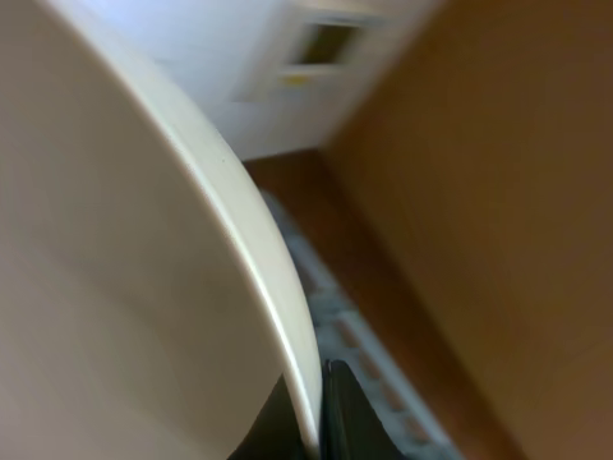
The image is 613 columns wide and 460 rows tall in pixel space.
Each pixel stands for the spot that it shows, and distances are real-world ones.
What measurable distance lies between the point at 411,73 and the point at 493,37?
0.353ft

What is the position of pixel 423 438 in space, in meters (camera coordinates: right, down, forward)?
(0.121, 0.216, 0.425)

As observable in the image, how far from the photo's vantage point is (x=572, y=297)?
0.484 m

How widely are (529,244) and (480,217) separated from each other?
66mm

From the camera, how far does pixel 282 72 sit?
0.440 metres

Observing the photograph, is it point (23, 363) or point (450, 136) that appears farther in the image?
point (450, 136)

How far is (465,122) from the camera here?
0.518 m

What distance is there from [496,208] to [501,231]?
30mm

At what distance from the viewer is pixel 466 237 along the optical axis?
21.81 inches

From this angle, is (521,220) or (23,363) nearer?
(23,363)

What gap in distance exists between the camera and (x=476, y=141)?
0.515 metres

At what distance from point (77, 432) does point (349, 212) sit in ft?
1.732

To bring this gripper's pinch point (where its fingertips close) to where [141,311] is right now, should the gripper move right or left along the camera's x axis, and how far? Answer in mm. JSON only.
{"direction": "left", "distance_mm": 50}

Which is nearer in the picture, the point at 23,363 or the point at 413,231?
the point at 23,363

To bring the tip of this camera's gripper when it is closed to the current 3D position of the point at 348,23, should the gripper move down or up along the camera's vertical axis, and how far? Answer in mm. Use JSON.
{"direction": "up", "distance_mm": 247}

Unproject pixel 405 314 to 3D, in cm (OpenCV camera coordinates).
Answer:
(14.1, 12.0, 58.5)

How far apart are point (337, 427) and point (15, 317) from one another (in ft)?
0.390

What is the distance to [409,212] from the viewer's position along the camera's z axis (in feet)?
1.972

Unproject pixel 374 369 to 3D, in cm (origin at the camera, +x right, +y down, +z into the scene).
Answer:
(7.2, 14.6, 43.2)

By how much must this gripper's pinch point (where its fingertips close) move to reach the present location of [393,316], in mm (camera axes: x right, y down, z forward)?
(120, 85, 476)

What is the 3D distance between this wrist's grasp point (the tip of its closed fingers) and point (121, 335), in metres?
0.065

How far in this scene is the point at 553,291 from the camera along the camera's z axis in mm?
497

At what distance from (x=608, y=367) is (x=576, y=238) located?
0.160 metres

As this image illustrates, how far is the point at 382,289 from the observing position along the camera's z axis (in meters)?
0.586

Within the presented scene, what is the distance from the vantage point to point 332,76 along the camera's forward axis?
498mm
